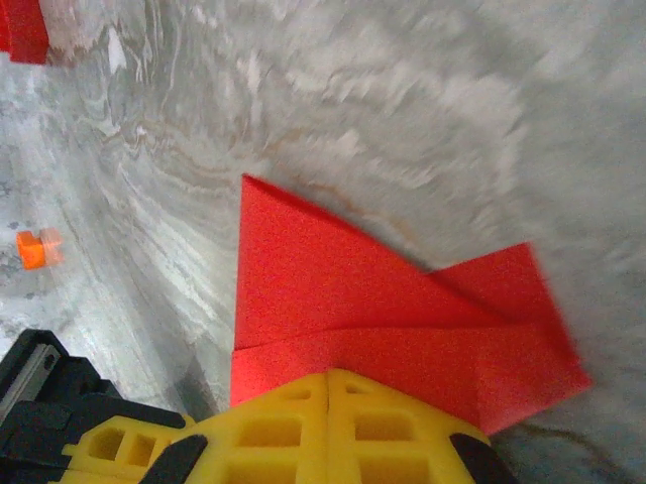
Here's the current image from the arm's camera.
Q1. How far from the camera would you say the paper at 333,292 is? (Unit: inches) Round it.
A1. 3 in

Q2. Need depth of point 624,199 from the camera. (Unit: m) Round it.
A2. 0.05 m

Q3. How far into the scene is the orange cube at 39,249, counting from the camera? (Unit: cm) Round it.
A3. 47 cm

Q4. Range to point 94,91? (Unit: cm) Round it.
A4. 20 cm

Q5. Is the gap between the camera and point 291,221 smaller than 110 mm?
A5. yes

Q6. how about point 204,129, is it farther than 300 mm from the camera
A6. no

